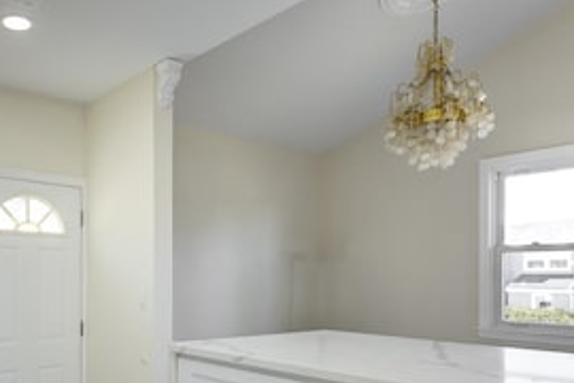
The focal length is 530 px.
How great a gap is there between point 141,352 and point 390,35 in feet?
9.05

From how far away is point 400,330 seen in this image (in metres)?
4.95

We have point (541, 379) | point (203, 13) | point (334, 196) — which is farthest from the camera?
point (334, 196)

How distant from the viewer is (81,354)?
11.1 ft

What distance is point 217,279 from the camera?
4.32 metres

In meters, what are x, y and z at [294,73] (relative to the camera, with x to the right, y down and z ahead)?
(-0.01, -0.82, 4.15)

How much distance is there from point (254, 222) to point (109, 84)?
185 cm

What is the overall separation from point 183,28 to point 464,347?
200 cm

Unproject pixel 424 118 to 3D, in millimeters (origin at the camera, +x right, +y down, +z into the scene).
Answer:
(639, -340, 3105)

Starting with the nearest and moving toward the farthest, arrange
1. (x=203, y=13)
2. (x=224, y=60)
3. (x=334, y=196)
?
1. (x=203, y=13)
2. (x=224, y=60)
3. (x=334, y=196)

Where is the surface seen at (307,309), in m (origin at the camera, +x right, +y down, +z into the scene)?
(0.16, 1.16, 5.23)

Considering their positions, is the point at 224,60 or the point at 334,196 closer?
the point at 224,60

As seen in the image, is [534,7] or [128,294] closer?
[128,294]

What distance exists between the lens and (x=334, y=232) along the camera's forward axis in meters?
5.43

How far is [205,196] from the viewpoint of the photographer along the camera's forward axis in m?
4.29

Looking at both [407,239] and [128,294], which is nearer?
[128,294]

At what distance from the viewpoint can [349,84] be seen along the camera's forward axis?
4605 millimetres

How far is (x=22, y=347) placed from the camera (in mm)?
3036

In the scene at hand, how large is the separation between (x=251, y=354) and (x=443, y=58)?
2089 mm

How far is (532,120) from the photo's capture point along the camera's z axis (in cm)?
471

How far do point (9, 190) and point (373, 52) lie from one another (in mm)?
2750

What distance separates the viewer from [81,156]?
11.9 feet

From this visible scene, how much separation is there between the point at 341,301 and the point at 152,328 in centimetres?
265
